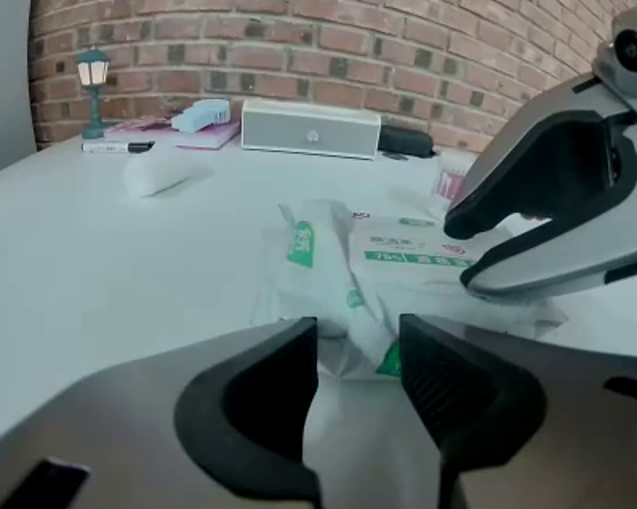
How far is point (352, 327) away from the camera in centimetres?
11.0

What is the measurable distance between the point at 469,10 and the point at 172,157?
684 mm

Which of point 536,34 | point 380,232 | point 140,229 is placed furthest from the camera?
point 536,34

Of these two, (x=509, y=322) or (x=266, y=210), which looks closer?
(x=509, y=322)

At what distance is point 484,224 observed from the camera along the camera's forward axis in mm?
110

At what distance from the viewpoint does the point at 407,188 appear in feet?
1.075

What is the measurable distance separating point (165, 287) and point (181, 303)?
0.019 meters

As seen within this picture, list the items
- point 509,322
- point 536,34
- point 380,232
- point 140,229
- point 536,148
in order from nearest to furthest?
point 536,148
point 509,322
point 380,232
point 140,229
point 536,34

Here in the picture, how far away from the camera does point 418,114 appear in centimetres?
48.2

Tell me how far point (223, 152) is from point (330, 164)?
0.588ft

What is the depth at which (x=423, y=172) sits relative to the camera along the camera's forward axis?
1.312ft

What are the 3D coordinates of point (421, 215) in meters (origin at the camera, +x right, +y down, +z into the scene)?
(0.120, -0.043, 0.262)

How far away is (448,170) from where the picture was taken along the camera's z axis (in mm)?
220

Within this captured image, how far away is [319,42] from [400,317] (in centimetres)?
53.9

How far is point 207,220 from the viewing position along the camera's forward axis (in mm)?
220

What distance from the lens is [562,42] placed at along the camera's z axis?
30.8 centimetres

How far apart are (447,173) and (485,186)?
145 mm

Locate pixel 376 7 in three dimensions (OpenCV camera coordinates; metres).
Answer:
(0.102, -0.507, 0.328)

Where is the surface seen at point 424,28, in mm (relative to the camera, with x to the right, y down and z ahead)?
(220, -494, 350)

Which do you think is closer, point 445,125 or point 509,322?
point 509,322

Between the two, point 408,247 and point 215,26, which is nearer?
point 408,247

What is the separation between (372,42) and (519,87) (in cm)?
45.2

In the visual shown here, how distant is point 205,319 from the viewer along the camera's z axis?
0.143 m
